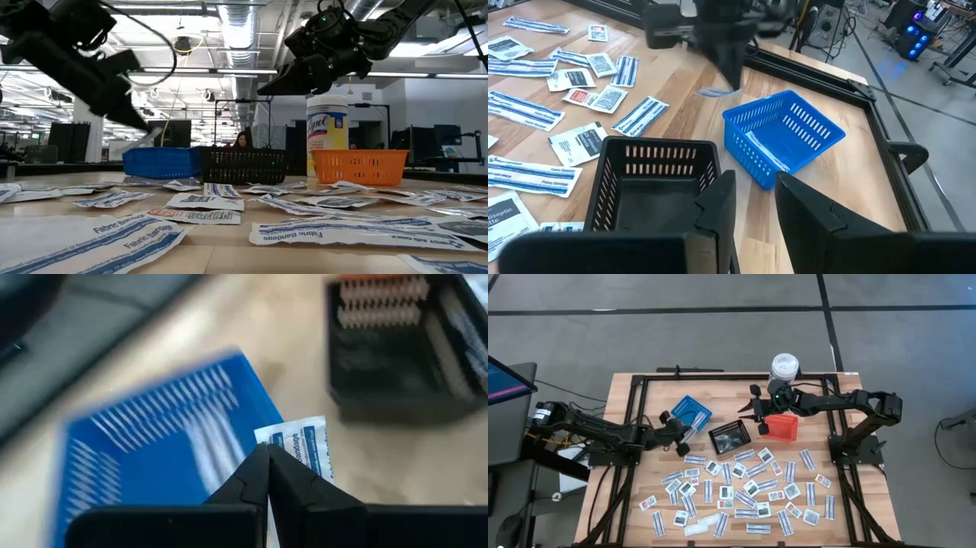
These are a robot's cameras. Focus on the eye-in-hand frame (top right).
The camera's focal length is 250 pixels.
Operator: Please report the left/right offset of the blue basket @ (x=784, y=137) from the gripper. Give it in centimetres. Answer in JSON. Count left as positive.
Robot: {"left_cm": -7}
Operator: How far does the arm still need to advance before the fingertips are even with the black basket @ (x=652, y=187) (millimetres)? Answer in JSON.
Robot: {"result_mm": 144}
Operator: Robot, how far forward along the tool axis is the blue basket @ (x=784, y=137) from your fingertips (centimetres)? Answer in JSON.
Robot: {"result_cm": 28}
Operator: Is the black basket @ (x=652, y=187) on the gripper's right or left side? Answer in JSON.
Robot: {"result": "left"}
